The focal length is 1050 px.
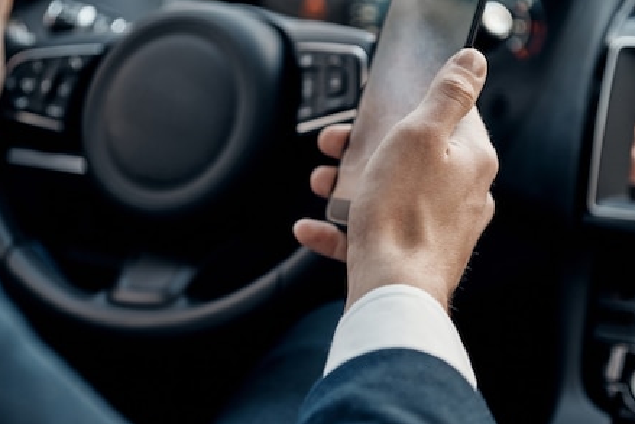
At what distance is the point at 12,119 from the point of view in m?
1.09

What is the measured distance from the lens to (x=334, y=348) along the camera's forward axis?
592mm

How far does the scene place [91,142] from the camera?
1.03 meters

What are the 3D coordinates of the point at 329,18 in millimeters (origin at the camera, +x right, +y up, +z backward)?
(16, 269, -1452)

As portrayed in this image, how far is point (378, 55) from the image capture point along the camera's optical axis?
2.71 feet

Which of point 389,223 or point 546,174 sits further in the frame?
point 546,174

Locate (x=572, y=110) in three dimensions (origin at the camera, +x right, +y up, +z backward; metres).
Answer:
(0.26, 0.11, -1.09)

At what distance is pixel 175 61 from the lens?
996 mm

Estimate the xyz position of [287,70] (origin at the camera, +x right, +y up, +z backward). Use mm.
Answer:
(-28, 132, -972)

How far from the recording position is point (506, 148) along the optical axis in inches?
46.9

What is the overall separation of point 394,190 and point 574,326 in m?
0.56

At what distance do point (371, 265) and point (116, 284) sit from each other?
46 cm

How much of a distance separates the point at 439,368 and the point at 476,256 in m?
0.26

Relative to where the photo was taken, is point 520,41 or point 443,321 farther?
point 520,41

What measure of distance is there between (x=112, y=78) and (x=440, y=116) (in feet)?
1.67

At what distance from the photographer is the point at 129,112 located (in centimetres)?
101

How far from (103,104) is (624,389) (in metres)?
0.60

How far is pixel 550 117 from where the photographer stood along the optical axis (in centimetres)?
113

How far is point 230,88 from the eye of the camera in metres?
0.97

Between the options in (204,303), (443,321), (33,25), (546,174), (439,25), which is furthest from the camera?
(33,25)

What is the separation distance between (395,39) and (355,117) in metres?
0.08

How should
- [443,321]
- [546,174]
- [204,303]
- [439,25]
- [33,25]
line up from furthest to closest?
1. [33,25]
2. [546,174]
3. [204,303]
4. [439,25]
5. [443,321]
